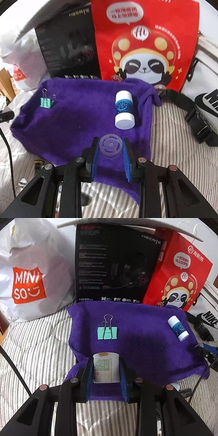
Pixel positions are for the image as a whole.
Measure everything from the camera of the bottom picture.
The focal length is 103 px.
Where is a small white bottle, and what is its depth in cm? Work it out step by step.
Location: (105, 368)
Edge pixels: (93, 368), (119, 367)
Apparent span = √((119 - 93)² + (368 - 367)²) = 26 px
Real span ≈ 2.6 cm
Depth = focal length · real span / apparent span = 103 · 2.6 / 26 = 10.3 cm
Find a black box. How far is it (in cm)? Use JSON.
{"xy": [116, 264], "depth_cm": 20.7}
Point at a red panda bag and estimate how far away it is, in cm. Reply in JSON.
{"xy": [180, 273], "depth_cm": 20.3}
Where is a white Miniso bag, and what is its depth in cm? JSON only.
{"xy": [26, 273], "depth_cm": 12.1}
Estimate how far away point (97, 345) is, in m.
0.213
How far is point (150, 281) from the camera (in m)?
0.247
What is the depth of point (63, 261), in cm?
16.6
